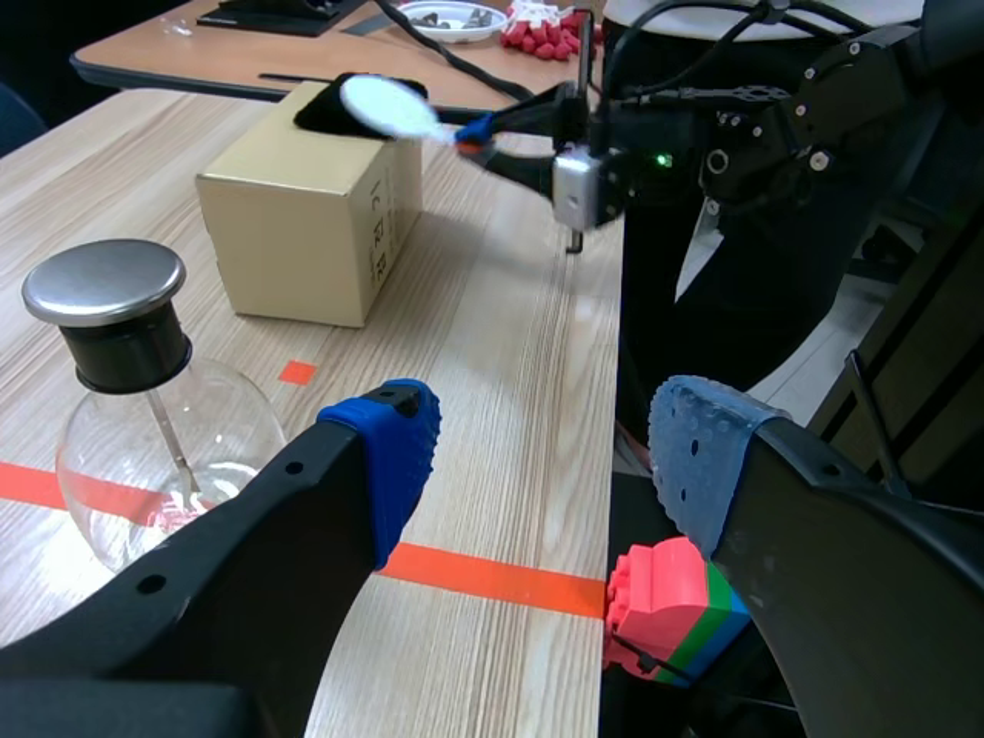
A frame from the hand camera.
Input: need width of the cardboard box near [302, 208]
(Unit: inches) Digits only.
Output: 5.5
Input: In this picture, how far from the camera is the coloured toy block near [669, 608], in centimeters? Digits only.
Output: 25.3
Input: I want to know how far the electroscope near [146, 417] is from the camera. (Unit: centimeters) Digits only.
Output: 23.1
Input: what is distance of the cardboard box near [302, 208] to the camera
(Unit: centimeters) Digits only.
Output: 36.8
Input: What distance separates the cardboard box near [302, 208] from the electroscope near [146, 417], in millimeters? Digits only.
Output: 183
